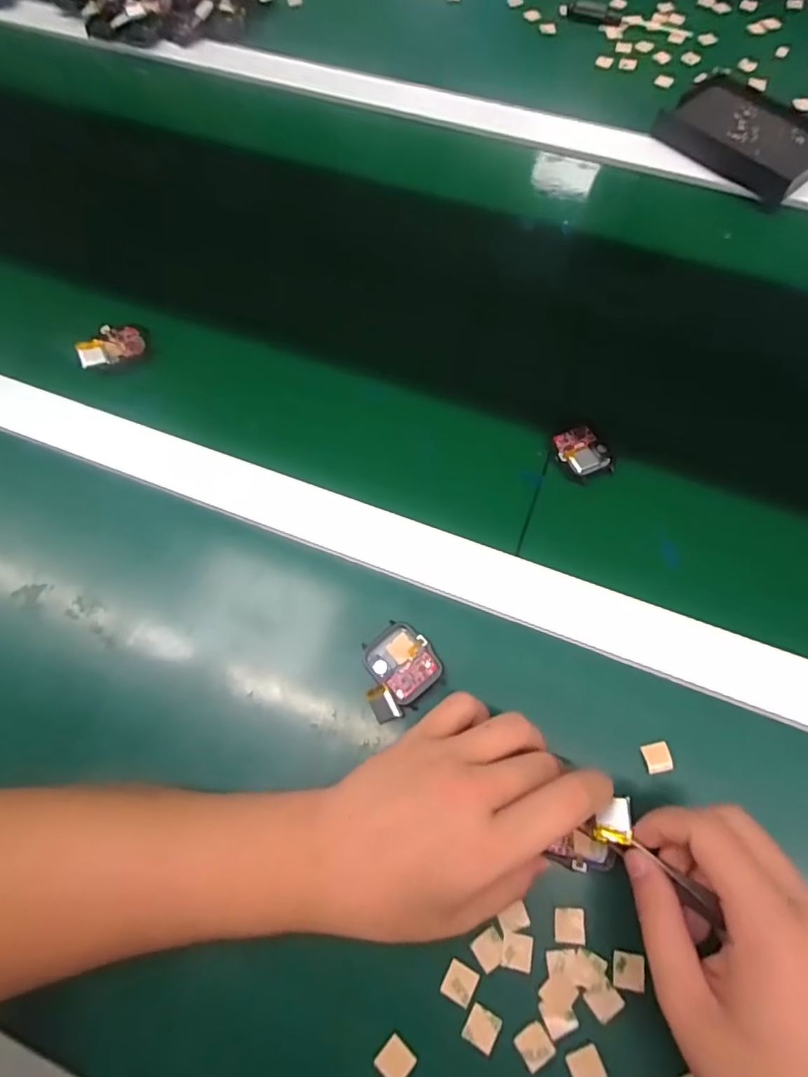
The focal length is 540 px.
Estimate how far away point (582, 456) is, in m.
0.376
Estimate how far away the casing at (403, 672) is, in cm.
32.2
